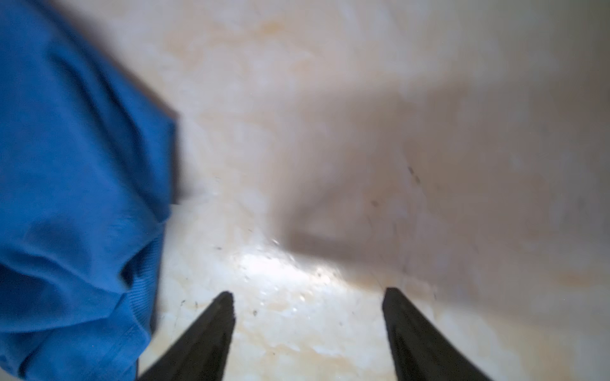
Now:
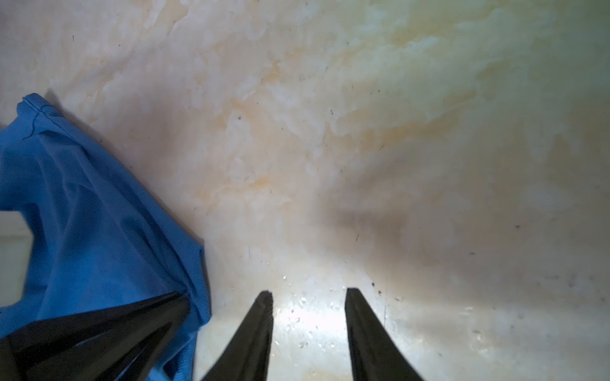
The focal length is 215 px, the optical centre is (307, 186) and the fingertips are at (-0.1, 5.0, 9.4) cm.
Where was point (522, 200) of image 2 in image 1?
out of view
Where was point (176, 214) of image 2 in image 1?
[136, 77]
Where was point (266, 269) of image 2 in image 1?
[270, 155]
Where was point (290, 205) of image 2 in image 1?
[309, 65]
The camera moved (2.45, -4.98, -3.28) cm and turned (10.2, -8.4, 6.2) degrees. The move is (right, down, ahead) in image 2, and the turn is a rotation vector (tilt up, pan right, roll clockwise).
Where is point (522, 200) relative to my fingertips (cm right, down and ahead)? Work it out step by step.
Match in image 1: out of view, so can't triangulate
Depth ≈ 10.1 cm
Right of the camera = (x − centre x) × depth / focal length = (522 − 307) × 10.1 / 215 = 10.1 cm
Down from the camera = (y − centre y) × depth / focal length = (200 − 186) × 10.1 / 215 = 0.7 cm
From the fingertips = (right, down, depth) − fingertips = (10.1, 0.7, 10.1) − (-0.1, 5.0, 9.4) = (10.2, -4.3, 0.7) cm
Between the fingers? no
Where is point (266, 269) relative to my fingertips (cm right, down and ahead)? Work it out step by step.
Match in image 1: (270, 155)
Lens distortion: small, but non-square pixels can throw off triangulation
Depth ≈ 15.4 cm
Right of the camera ≈ -2.9 cm
Down from the camera ≈ 5.6 cm
From the fingertips = (right, down, depth) − fingertips = (-2.9, 5.6, 15.4) − (-0.1, 5.0, 9.4) = (-2.8, 0.6, 6.0) cm
Between the fingers? no
